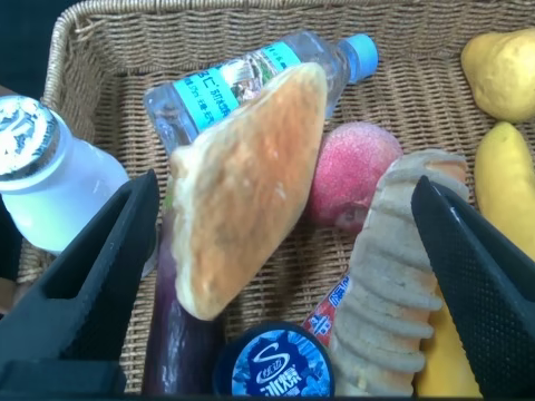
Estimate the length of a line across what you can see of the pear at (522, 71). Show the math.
Physical size ≈ 6.6 cm
Opposite edges: (518, 30), (528, 119)
Apparent size = sqrt((528 - 518)^2 + (119 - 30)^2) = 90 px
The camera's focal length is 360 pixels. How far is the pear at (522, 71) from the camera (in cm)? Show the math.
Distance = focal length * physical size / apparent size = 360 * 6.6 / 90 = 26.4 cm
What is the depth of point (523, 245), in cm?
19.7
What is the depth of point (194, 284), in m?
0.175
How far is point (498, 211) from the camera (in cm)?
21.9
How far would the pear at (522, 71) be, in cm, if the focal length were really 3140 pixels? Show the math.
Distance = focal length * physical size / apparent size = 3140 * 6.6 / 90 = 230.3 cm
